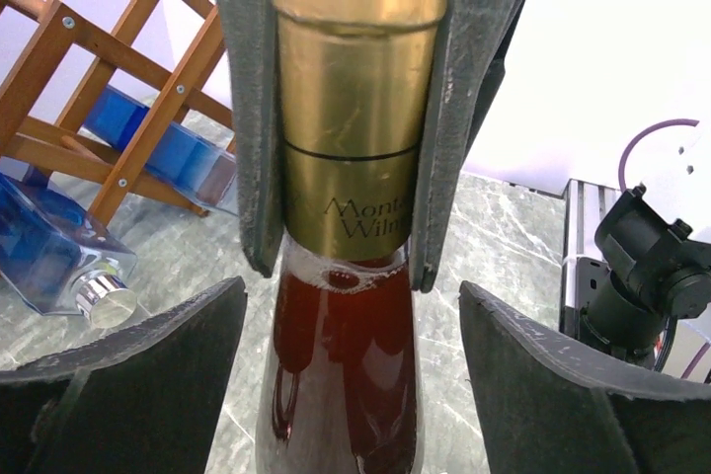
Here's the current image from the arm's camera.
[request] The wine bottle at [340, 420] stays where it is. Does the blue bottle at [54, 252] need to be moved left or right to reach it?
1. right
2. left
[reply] 1
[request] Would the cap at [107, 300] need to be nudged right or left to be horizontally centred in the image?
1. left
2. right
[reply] 2
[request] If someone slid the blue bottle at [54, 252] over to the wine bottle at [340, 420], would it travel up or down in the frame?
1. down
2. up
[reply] 1
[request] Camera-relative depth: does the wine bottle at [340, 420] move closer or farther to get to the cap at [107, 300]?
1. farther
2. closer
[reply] 1
